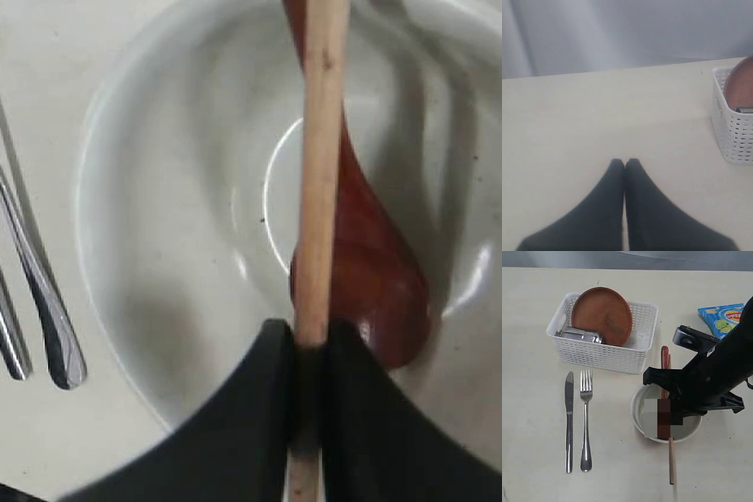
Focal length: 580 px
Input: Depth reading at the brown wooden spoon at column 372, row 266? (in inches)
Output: about 5.9 inches
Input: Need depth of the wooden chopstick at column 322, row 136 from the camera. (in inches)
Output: about 3.6 inches
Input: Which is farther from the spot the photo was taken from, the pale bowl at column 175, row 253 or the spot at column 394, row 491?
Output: the pale bowl at column 175, row 253
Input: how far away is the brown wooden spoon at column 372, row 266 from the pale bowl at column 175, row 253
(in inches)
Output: about 2.3 inches
